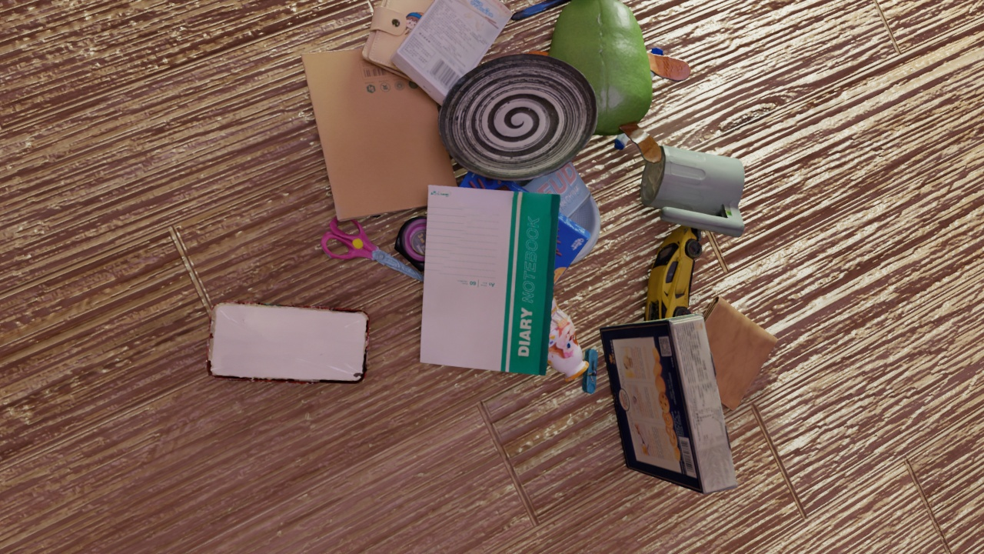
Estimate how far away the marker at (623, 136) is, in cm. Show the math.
Edge pixels: (657, 48), (619, 149)
True span across the view ~ 14.1 cm
Span in pixels = sqrt((657 - 619)**2 + (149 - 48)**2) = 108 px
Focal length ~ 710 px
Distance from the camera = focal length * true span / span in pixels = 710 * 14.1 / 108 = 92.7 cm
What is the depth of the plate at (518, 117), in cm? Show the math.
Edge pixels: (438, 117), (596, 117)
True span across the view ~ 17.9 cm
Span in pixels = 596 - 438 = 158 px
Distance from the camera = focal length * true span / span in pixels = 710 * 17.9 / 158 = 80.4 cm
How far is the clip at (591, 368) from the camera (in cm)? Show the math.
Edge pixels: (591, 348), (588, 393)
True span across the view ~ 5.6 cm
Span in pixels = sqrt((591 - 588)**2 + (393 - 348)**2) = 45 px
Distance from the camera = focal length * true span / span in pixels = 710 * 5.6 / 45 = 88.4 cm
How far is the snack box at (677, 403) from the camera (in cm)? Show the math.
Edge pixels: (671, 317), (706, 493)
True span across the view ~ 20.3 cm
Span in pixels = sqrt((706 - 671)**2 + (493 - 317)**2) = 179 px
Distance from the camera = focal length * true span / span in pixels = 710 * 20.3 / 179 = 80.5 cm
